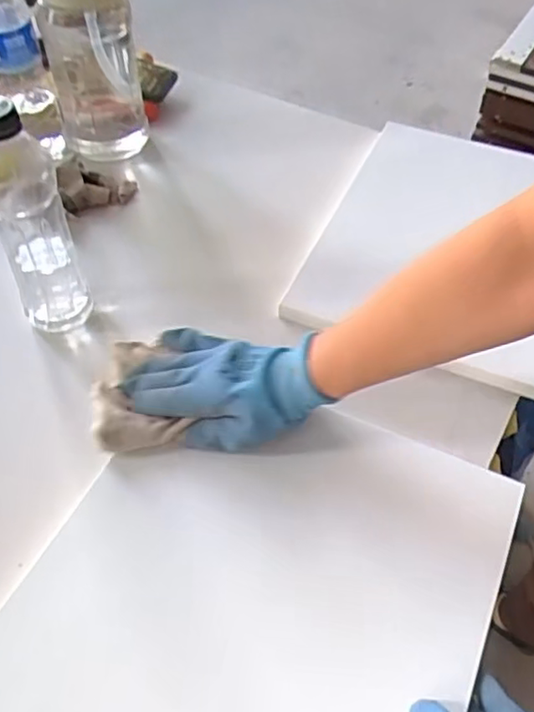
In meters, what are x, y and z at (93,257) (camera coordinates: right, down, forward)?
(-0.196, -0.111, 0.718)

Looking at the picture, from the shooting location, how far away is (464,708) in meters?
0.413

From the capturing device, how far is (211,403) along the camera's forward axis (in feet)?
1.701

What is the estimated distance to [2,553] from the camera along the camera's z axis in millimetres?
502

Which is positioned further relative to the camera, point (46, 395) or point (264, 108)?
point (264, 108)

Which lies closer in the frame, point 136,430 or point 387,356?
point 387,356

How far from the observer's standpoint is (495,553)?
0.485 metres

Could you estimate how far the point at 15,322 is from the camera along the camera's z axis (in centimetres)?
66.6

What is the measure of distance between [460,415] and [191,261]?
0.339 m

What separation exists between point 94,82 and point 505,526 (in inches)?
30.10

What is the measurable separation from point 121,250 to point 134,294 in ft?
0.211

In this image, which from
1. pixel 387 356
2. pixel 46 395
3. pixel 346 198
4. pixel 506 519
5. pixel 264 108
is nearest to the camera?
pixel 387 356

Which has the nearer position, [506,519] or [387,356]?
[387,356]

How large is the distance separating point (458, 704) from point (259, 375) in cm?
28.2

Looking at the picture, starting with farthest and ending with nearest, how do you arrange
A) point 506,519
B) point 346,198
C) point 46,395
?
point 346,198, point 46,395, point 506,519

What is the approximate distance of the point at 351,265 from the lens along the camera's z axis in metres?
0.704

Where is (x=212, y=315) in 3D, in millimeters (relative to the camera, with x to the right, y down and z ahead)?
(-60, -44, 690)

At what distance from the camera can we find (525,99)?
65.88 inches

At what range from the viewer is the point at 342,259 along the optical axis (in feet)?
2.308

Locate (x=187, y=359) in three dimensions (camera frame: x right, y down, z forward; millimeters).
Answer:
(-71, 3, 562)

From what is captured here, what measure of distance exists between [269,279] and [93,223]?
8.89 inches

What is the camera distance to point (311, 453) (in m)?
0.543

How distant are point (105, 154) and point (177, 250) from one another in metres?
0.222
